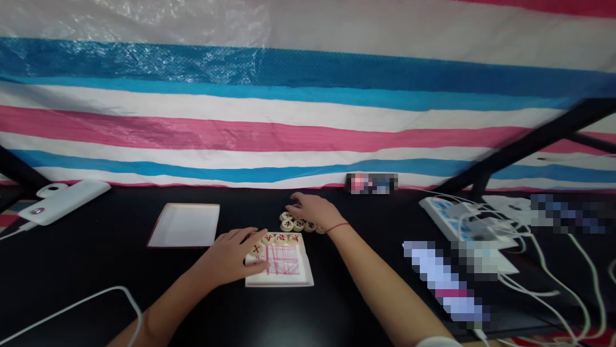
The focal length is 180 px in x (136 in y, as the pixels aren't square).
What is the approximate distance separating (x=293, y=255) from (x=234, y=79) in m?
0.413

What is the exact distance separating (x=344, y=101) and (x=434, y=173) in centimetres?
47.9

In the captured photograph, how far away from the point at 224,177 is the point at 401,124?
369 millimetres

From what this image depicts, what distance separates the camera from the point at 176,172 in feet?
1.115

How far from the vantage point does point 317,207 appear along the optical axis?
37.2 cm

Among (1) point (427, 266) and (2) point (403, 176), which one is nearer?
(1) point (427, 266)

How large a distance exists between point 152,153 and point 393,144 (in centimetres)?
50.1

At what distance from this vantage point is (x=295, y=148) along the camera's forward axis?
1.229 feet

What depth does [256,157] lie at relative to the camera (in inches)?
14.05

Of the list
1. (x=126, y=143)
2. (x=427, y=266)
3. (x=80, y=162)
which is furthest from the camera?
(x=427, y=266)

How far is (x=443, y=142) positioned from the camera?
20.55 inches

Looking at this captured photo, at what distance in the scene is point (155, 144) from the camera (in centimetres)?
26.9

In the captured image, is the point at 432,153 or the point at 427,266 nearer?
the point at 427,266

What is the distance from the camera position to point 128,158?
0.272 meters

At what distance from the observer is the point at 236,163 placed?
349 mm

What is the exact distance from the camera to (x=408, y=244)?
472 mm

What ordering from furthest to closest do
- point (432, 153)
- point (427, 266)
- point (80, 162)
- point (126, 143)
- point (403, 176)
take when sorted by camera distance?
point (403, 176) > point (432, 153) > point (427, 266) > point (80, 162) > point (126, 143)

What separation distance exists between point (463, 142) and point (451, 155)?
5.6 cm

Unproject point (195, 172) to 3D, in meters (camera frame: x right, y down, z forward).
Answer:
(-0.240, -0.004, 0.344)

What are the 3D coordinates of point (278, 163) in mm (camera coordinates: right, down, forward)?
(-63, -29, 388)

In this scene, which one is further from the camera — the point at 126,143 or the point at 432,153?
the point at 432,153

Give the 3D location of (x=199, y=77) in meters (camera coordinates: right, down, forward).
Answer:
(-0.131, -0.158, 0.196)

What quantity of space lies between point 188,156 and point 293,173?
9.69 inches
